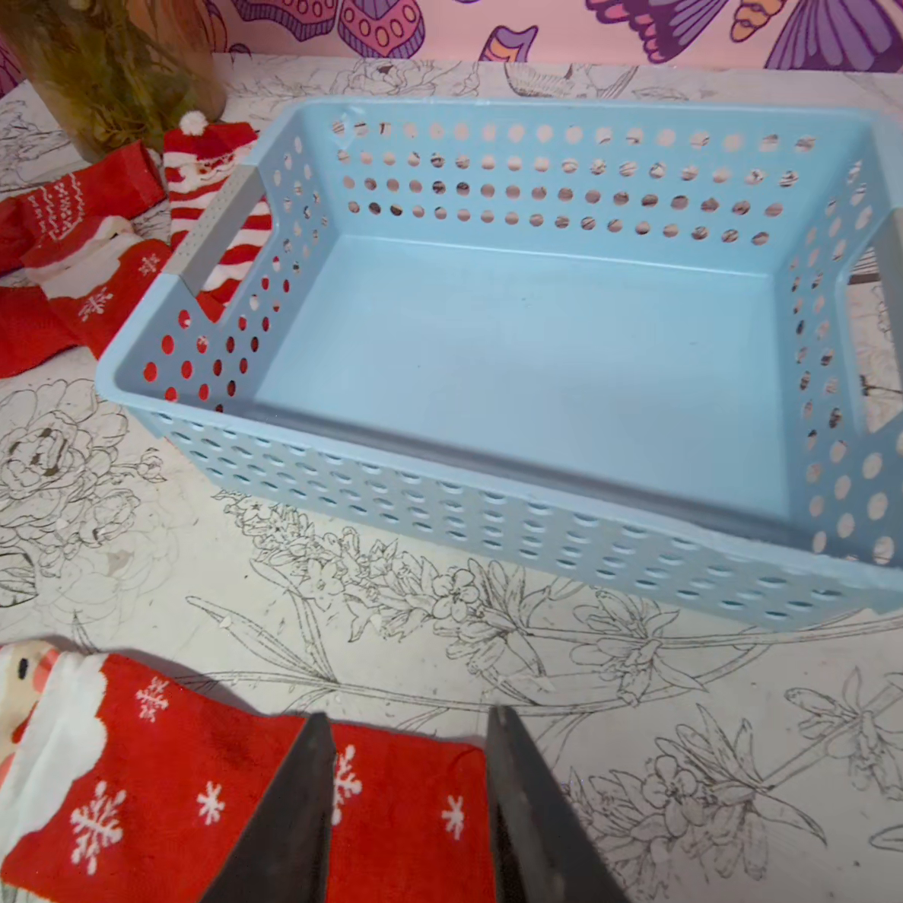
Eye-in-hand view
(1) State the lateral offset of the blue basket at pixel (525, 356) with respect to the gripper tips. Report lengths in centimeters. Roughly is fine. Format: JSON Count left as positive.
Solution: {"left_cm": -6}
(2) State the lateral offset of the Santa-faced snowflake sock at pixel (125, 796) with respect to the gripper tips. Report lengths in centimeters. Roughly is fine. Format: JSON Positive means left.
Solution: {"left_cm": 11}
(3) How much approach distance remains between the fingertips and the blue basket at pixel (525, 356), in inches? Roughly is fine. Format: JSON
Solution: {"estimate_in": 8}
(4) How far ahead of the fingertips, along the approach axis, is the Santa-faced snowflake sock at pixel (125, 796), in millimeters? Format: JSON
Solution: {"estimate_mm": 55}
